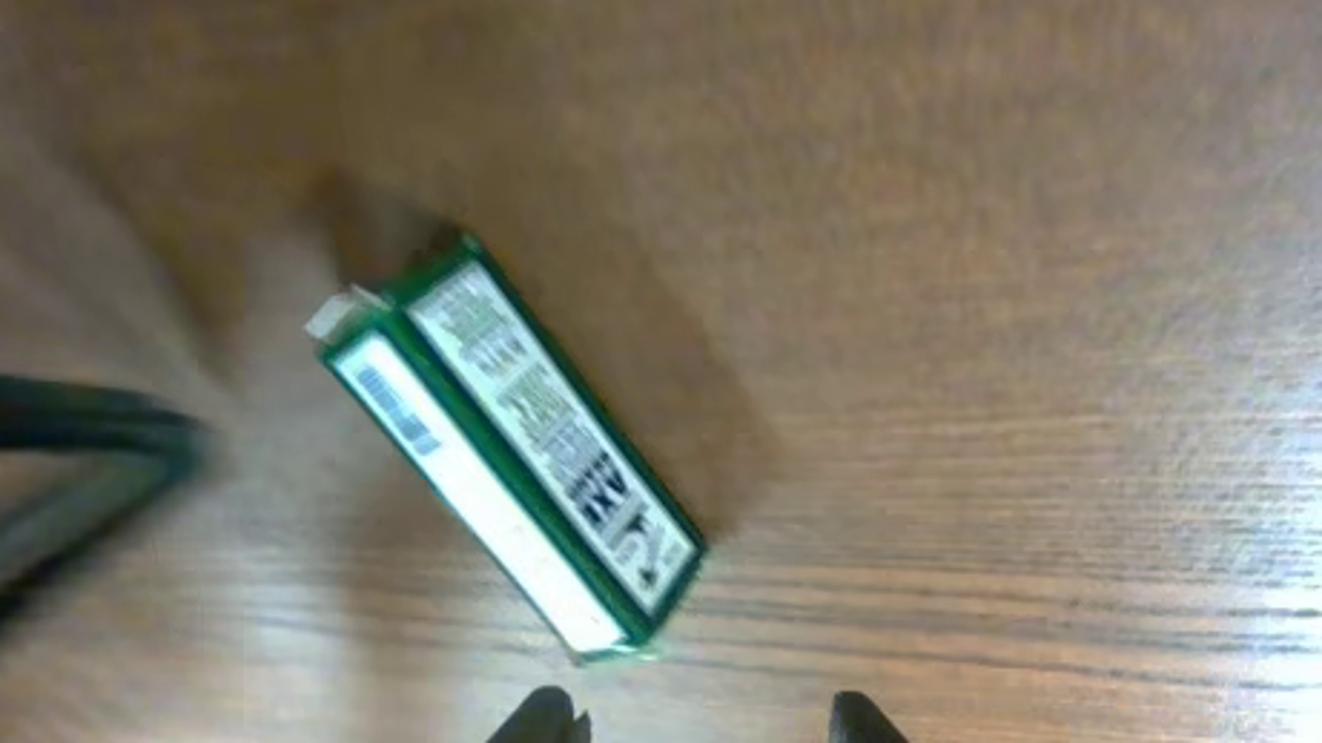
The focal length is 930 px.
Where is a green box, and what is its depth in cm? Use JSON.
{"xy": [457, 371], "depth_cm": 19.3}
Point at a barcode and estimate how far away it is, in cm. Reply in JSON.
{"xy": [379, 394], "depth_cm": 19.1}
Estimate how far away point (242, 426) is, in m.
0.266
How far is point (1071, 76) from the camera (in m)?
0.154
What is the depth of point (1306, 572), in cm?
18.3
